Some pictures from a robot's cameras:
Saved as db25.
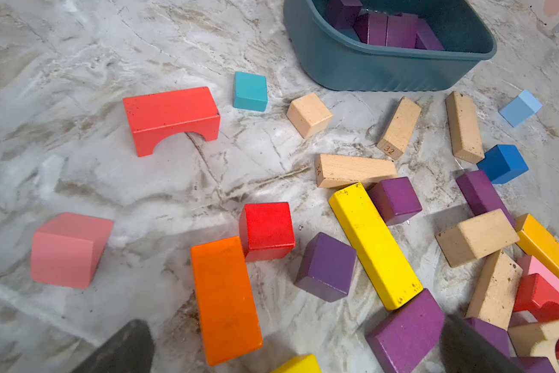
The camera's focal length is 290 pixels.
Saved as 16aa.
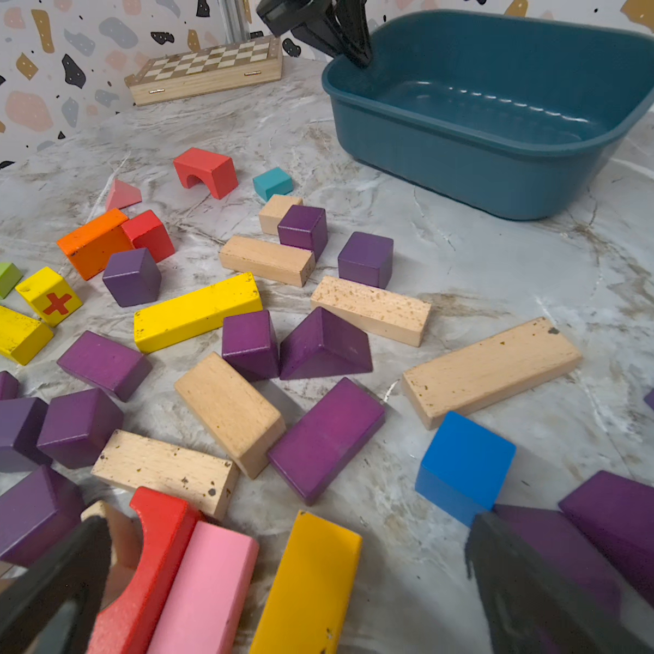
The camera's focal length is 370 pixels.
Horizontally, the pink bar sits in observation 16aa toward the left.
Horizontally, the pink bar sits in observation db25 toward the right.
